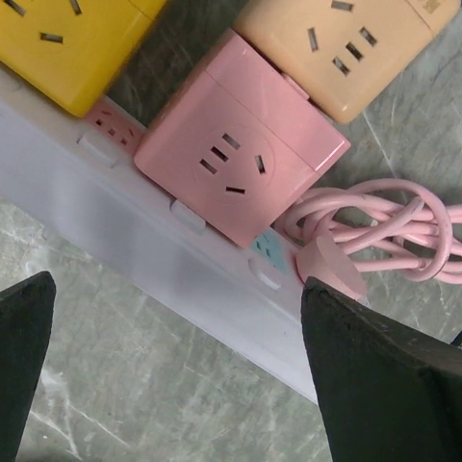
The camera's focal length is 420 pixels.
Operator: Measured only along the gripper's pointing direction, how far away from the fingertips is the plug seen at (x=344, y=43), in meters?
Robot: Roughly 0.063 m.
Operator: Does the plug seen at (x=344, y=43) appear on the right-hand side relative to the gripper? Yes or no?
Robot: Yes.
